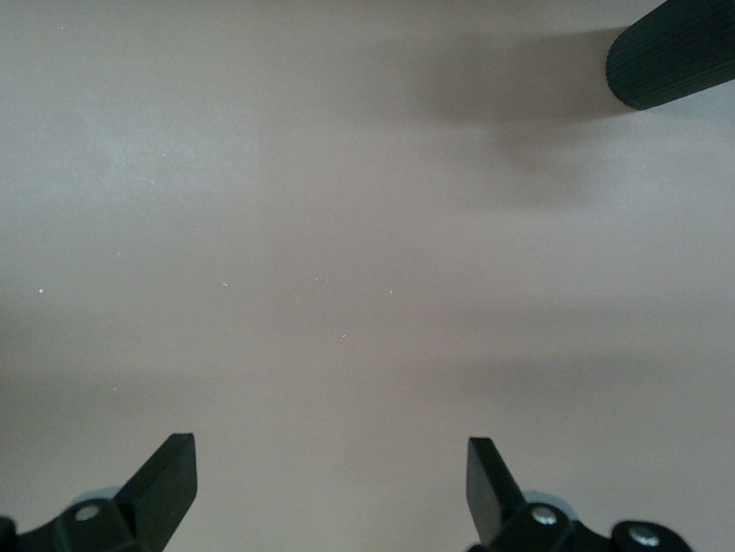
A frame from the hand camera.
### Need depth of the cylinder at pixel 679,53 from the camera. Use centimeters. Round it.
About 41 centimeters from the camera.

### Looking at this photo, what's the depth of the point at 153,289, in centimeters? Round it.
56 centimeters or so.

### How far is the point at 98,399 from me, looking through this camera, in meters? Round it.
Maybe 0.57 meters.

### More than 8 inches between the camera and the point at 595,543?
no

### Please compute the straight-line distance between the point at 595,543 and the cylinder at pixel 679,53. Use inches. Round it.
~18 inches

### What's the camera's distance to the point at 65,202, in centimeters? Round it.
54 centimeters.

